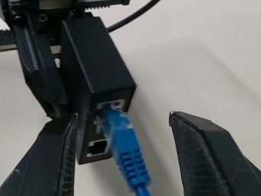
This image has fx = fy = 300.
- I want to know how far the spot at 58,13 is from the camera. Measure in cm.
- That's 16.8 centimeters.
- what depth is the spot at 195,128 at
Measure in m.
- Looks like 0.085 meters.
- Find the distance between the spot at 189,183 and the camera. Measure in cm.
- It's about 8.6 centimeters away.
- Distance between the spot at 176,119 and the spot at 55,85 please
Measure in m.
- Best guess: 0.064 meters.
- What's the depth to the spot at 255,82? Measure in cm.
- Close to 28.5 centimeters.
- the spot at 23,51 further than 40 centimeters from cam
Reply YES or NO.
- NO
